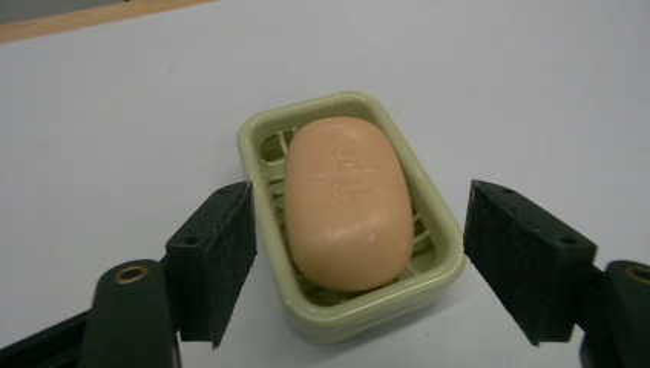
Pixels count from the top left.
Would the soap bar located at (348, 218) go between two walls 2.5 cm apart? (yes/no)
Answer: No.
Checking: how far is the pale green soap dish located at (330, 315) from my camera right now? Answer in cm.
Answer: Roughly 12.6 cm.
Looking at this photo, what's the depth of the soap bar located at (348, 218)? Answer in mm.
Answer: Roughly 133 mm.
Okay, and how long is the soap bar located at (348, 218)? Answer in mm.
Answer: Roughly 81 mm.
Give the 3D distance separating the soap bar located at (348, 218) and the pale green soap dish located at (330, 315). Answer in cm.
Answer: Roughly 3.7 cm.
